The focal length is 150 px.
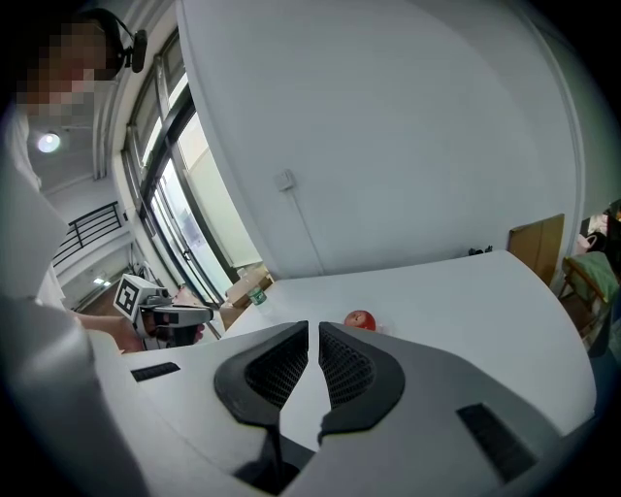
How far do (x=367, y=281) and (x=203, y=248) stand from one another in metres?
1.833

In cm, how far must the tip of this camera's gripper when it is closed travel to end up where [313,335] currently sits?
35.0

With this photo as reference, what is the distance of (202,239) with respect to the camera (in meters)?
1.456

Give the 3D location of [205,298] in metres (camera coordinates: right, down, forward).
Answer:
(-1.902, 0.901, 2.221)

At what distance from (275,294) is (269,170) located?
605 mm

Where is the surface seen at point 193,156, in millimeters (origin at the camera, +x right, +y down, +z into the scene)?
(-1161, -904, 1073)

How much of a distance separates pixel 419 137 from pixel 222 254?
1.784m

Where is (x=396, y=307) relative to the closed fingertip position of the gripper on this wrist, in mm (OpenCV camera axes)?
(244, 111, 253)

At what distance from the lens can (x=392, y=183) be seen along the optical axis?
0.502 metres

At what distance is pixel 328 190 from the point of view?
60.2cm

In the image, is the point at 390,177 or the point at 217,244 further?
the point at 217,244

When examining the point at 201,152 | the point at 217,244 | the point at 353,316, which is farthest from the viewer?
the point at 217,244

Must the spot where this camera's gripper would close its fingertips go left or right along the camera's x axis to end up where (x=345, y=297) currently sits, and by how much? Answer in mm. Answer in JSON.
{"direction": "right", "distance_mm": 127}

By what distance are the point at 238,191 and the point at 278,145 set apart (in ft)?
1.096

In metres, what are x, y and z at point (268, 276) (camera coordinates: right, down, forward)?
(-0.269, 0.175, 0.888)

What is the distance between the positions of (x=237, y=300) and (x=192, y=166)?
54.99 inches

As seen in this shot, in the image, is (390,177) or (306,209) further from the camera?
(306,209)

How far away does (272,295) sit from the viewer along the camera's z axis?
0.696 m

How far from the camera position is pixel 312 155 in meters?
0.556

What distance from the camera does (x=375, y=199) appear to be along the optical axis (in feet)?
1.808

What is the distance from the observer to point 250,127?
1.844 ft

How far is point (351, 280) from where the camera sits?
0.558 m

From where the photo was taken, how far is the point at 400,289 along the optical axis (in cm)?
40.6

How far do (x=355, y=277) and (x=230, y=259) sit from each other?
4.581ft

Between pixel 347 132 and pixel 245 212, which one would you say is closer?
pixel 347 132

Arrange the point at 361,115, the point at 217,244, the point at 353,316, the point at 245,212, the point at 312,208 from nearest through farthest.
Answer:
the point at 353,316, the point at 361,115, the point at 312,208, the point at 245,212, the point at 217,244

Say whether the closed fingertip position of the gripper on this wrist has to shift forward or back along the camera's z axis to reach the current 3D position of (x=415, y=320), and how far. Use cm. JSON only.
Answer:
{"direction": "forward", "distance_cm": 18.8}
